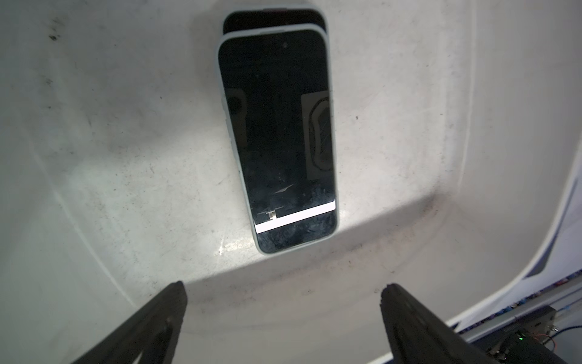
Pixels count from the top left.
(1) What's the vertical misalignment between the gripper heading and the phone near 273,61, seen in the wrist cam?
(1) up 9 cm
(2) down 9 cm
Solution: 1
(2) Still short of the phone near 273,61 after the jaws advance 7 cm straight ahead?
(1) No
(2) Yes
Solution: 2
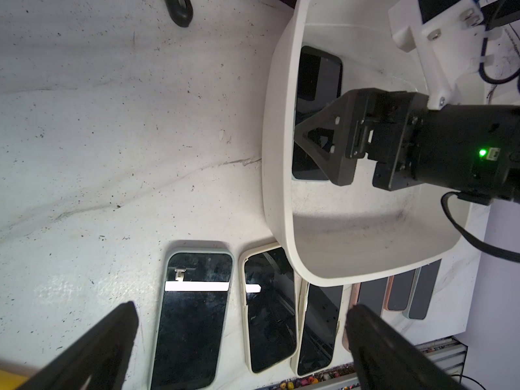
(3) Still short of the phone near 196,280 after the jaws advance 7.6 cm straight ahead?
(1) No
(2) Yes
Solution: 2
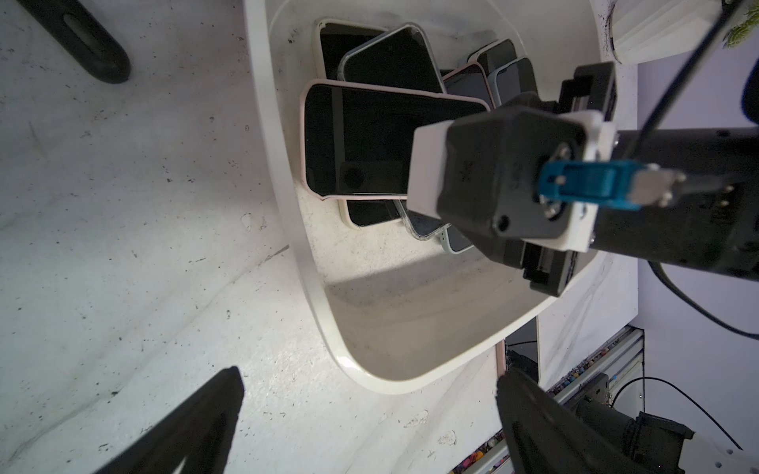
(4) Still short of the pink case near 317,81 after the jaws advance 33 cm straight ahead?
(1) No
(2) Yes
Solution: 1
